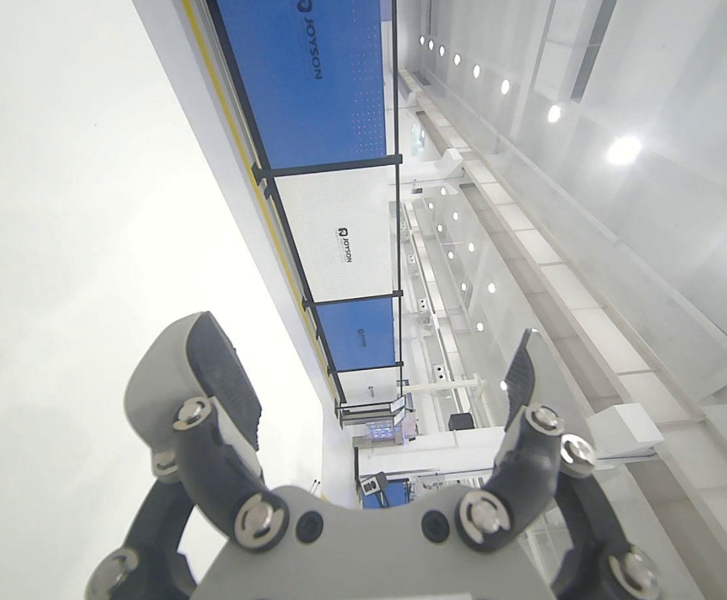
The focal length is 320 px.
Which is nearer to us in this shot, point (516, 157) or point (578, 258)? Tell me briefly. The closer one is point (578, 258).
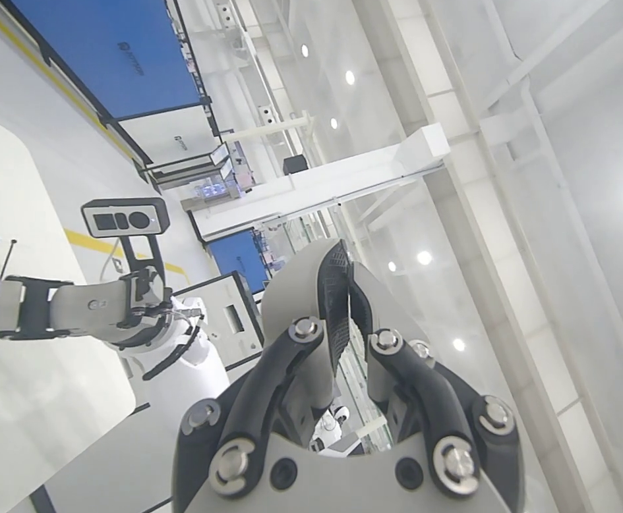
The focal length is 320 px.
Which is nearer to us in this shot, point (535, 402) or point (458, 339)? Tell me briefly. The closer one is point (535, 402).
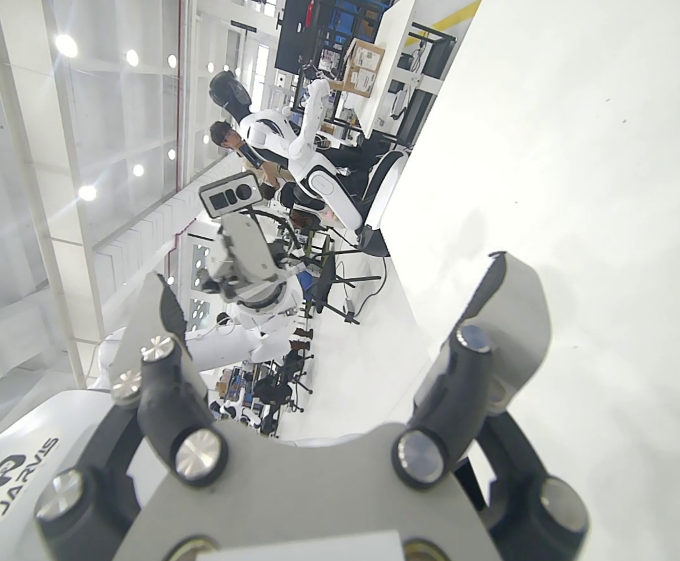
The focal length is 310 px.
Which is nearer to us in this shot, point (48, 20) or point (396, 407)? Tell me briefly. The closer one is point (396, 407).
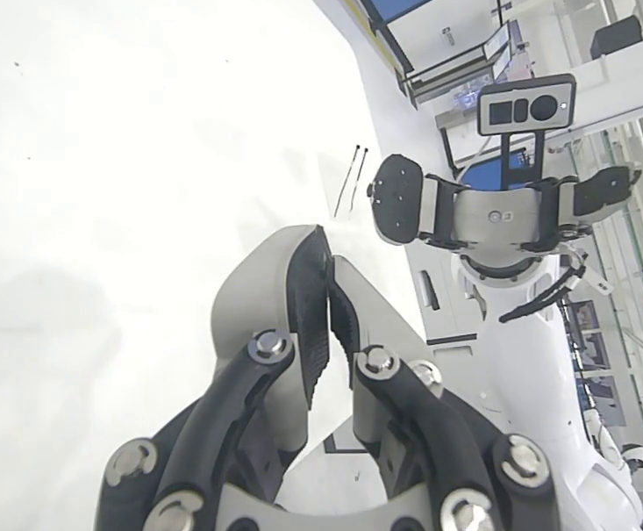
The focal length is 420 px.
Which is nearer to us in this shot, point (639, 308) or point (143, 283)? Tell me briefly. The closer one is point (143, 283).
